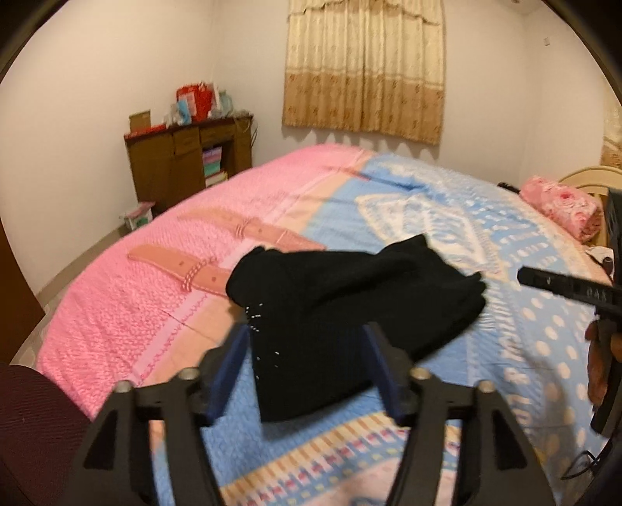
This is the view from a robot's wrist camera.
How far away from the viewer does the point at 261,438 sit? 15.4 centimeters
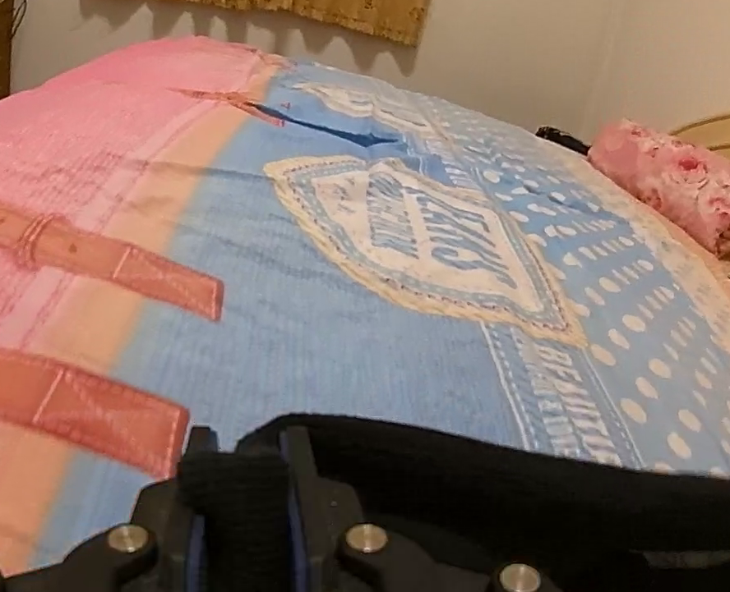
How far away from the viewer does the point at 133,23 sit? 183.8 centimeters
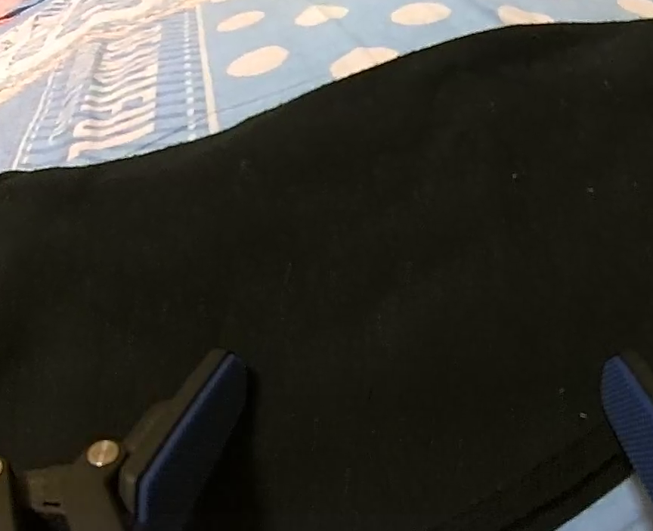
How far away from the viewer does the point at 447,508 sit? 9.1 centimeters
